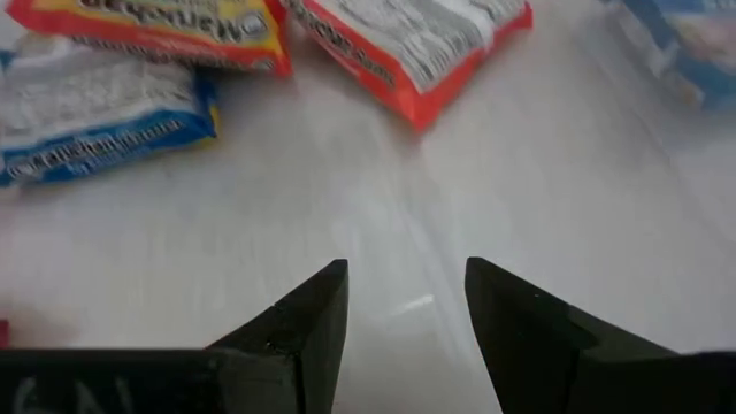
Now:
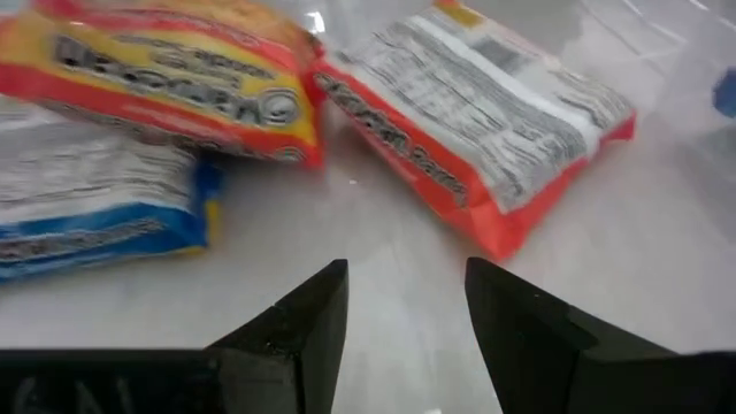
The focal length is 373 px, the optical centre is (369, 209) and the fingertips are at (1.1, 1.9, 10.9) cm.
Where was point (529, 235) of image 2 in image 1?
[445, 110]
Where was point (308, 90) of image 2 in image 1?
[272, 9]
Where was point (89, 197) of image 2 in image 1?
[124, 108]
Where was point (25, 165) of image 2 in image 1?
[71, 86]
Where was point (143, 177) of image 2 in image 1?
[160, 90]
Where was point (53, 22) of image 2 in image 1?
out of view
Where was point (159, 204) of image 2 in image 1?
[175, 109]
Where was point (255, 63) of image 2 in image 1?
out of view
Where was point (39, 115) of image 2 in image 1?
[74, 47]
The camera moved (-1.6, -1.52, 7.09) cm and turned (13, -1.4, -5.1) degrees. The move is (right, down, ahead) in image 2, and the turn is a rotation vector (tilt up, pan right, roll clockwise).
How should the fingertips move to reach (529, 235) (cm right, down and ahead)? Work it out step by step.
In image 1: (445, 110)
Lens distortion: small
Corrected for the turn = (445, 110) rotated by (-13, 1.4, 5.1) degrees = (457, 204)
Shift in x = 457 − 529 = -72 px
Pixels from centre = 457 − 369 = 88 px
Depth = (focal length × move right − pixels from centre × move ahead) / shift = (373 × (-1.6) − 88 × 7.09) / (-72) = (-596.8 − 623.92) / (-72) = -1220.72 / (-72) = 17.0 cm
Right of the camera = (x − centre x) × depth / focal length = (529 − 369) × 17.0 / 373 = 7.3 cm
Down from the camera = (y − centre y) × depth / focal length = (235 − 209) × 17.0 / 373 = 1.2 cm
From the fingertips = (right, down, depth) − fingertips = (7.3, 1.2, 17.0) − (1.1, 1.9, 10.9) = (6.2, -0.7, 6.1) cm
Between the fingers? no
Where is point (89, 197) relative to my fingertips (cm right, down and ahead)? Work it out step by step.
In image 1: (124, 108)
Lens distortion: small
Corrected for the turn = (124, 108) rotated by (-13, 1.4, 5.1) degrees = (152, 176)
Shift in x = 152 − 89 = 63 px
Pixels from centre = 152 − 369 = -217 px
Depth = (focal length × move right − pixels from centre × move ahead) / shift = (373 × (-1.6) − (-217) × 7.09) / 63 = (-596.8 − (-1538.53)) / 63 = 941.73 / 63 = 14.9 cm
Right of the camera = (x − centre x) × depth / focal length = (89 − 369) × 14.9 / 373 = -11.2 cm
Down from the camera = (y − centre y) × depth / focal length = (197 − 209) × 14.9 / 373 = -0.5 cm
From the fingertips = (right, down, depth) − fingertips = (-11.2, -0.5, 14.9) − (1.1, 1.9, 10.9) = (-12.3, -2.4, 4.0) cm
Between the fingers? no
